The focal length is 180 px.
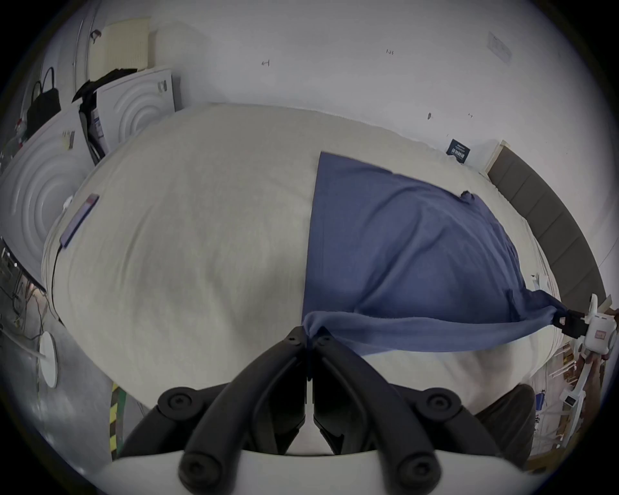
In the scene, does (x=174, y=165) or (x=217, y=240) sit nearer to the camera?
(x=217, y=240)

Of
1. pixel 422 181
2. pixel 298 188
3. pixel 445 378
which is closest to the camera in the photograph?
pixel 445 378

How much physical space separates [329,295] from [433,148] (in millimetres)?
1103

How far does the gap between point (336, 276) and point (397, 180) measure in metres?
0.327

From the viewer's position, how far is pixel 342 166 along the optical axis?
0.394m

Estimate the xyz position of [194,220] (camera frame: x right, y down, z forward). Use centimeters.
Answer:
(-18.0, -4.3, 24.9)

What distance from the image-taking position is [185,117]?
22.20 inches

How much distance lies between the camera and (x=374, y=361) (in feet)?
0.597

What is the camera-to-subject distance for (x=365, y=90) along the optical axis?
73.1 centimetres

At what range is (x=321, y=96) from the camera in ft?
2.607

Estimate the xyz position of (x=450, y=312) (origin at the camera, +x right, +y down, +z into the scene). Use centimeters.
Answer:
(22.1, 10.1, 22.2)

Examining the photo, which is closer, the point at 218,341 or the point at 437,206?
the point at 218,341

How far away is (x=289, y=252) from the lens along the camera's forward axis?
0.799ft

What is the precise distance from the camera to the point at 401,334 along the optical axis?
0.429 feet

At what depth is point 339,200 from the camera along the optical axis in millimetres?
320

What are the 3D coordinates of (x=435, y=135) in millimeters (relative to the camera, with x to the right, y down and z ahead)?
(793, -714, 831)

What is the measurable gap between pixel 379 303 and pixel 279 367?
0.187m

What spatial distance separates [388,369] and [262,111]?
918mm

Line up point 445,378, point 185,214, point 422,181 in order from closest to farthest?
1. point 445,378
2. point 185,214
3. point 422,181

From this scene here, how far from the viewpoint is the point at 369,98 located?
76.2 centimetres

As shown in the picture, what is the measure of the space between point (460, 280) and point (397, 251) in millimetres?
148

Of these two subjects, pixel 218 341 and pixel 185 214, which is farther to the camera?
pixel 185 214

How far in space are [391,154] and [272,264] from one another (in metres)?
0.544
